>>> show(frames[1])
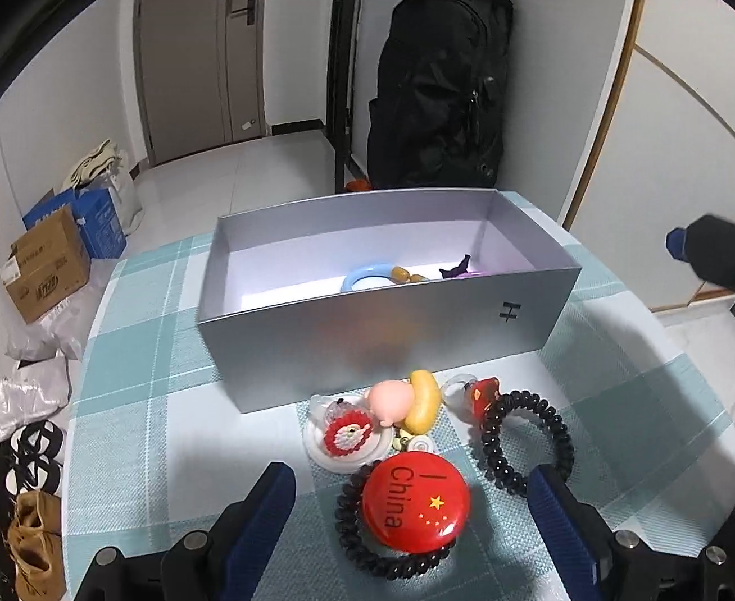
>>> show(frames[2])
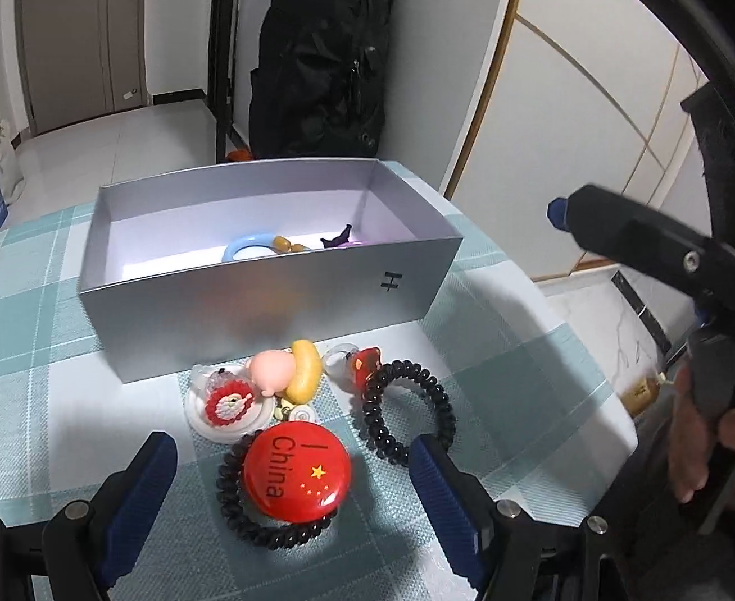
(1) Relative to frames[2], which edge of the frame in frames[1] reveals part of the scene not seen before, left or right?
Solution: left
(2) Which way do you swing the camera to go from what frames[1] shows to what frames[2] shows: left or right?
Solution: right
